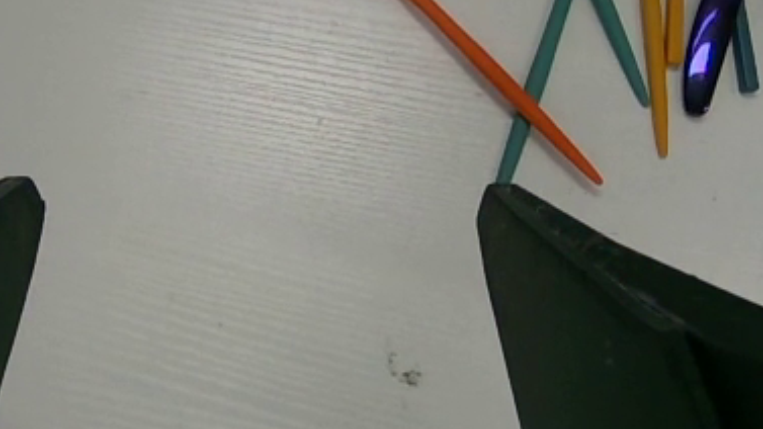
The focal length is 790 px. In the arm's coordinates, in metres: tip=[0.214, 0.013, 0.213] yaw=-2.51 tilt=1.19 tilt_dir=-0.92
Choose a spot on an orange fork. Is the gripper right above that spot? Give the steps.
Orange fork: pixel (458, 39)
Going straight down, the gripper lands at: (297, 291)
Error right in the image ≈ 0.074 m
Error up in the image ≈ 0.113 m
Image right, in the arm's axes = (cos(yaw), sin(yaw)) = (cos(-2.51), sin(-2.51)) = (-0.807, -0.590)
Image up, in the arm's axes = (-sin(yaw), cos(yaw)) = (0.590, -0.807)
Move = error right × image right + error up × image up = 0.074 × (-0.807, -0.590) + 0.113 × (0.590, -0.807) = (0.007, -0.135) m
Target = tip + move = (0.214, 0.013) + (0.007, -0.135) = (0.221, -0.122) m
Distance to move = √(0.007² + (-0.135)²) = 0.135 m
Lined up (within 0.02 m)? 0.135 ≥ 0.02, so no
